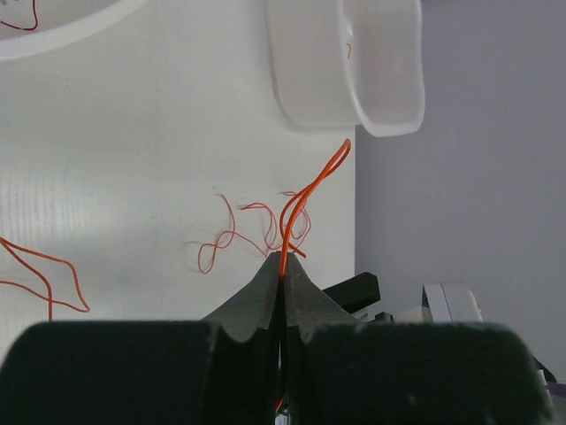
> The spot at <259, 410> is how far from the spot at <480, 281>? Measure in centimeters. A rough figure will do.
About 78cm.
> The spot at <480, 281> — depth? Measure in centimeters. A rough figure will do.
About 72cm.
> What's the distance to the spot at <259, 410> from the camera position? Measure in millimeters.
About 66mm.
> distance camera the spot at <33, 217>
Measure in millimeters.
About 303mm.
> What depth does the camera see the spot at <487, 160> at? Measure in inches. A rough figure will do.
About 28in.
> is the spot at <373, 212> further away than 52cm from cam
Yes.
